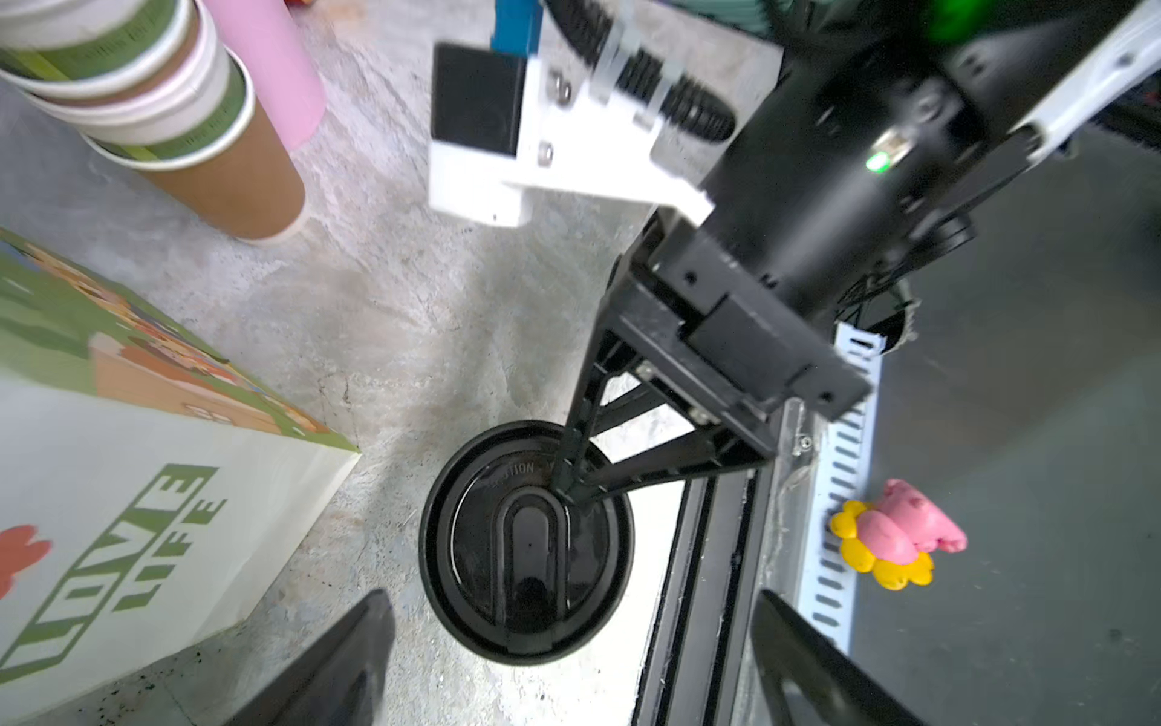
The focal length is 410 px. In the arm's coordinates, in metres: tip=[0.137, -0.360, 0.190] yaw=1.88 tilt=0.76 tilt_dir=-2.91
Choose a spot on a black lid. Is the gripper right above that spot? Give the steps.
Black lid: pixel (526, 561)
Spot straight below the gripper: (556, 570)
Error right in the image ≈ -0.010 m
Error up in the image ≈ 0.003 m
Image right, in the arm's axes = (cos(yaw), sin(yaw)) = (cos(1.88), sin(1.88)) = (-0.304, 0.953)
Image up, in the arm's axes = (-sin(yaw), cos(yaw)) = (-0.953, -0.304)
Move = error right · image right + error up · image up = -0.010 · (-0.304, 0.953) + 0.003 · (-0.953, -0.304) = (0.000, -0.010) m
New position = tip + move = (0.137, -0.360) + (0.000, -0.010) = (0.137, -0.370) m
Length of the move = √(0.000² + (-0.010)²) = 0.010 m
Lined up (within 0.02 m)? 0.010 < 0.02, so yes
